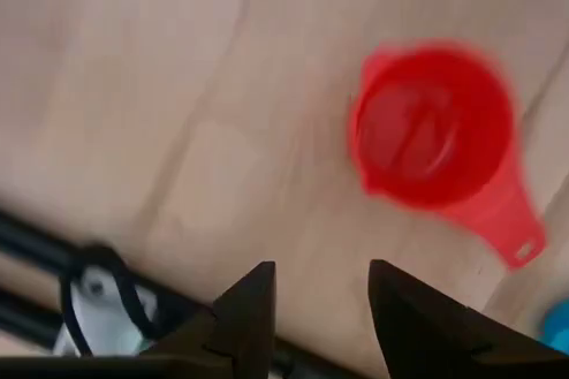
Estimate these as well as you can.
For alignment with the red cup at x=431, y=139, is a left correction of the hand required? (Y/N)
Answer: N.
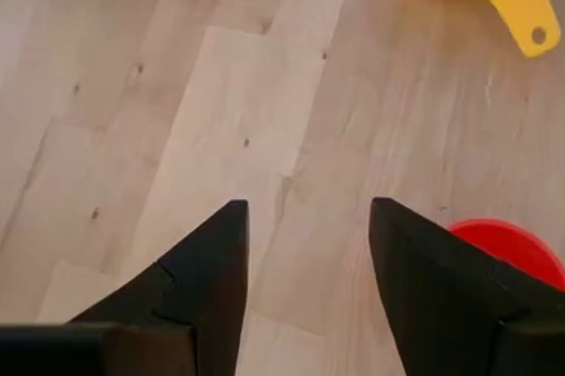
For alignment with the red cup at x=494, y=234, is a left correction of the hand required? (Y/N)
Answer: N.
